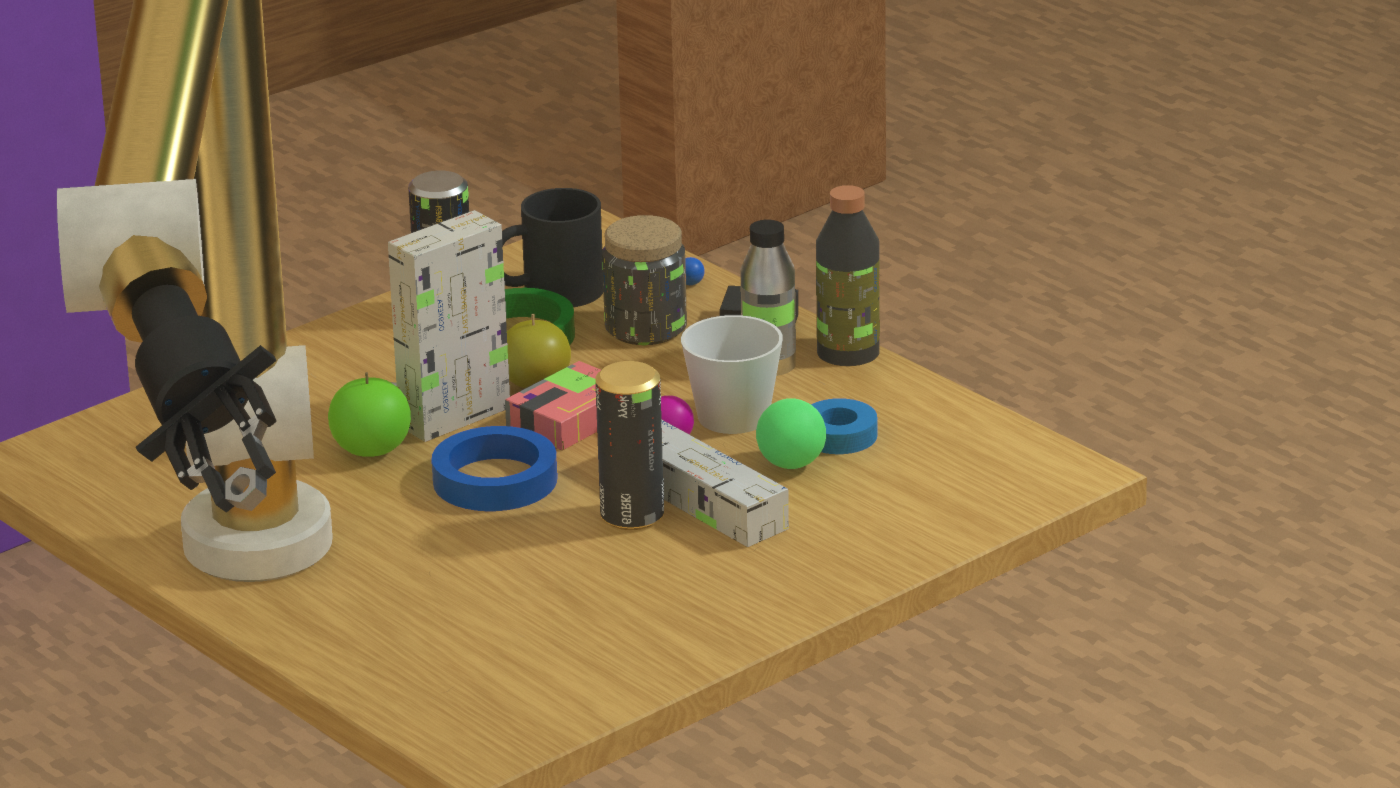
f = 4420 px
What is the depth value of the box at (721, 489)?
3.62 metres.
Is it the case that the can at (629, 445) is closer to the camera than point (45, 326)? Reply YES or NO.
YES.
please estimate depth for the cup at (732, 370)
3.74 metres.
Looking at this photo, is point (374, 280) or point (98, 244) farther from where the picture was taken?
Point (374, 280).
how far away is the ball at (791, 433) from the camera in this shot
3.69 metres.
Compute the depth of point (280, 527) in camera coordinates.
3.59 metres.
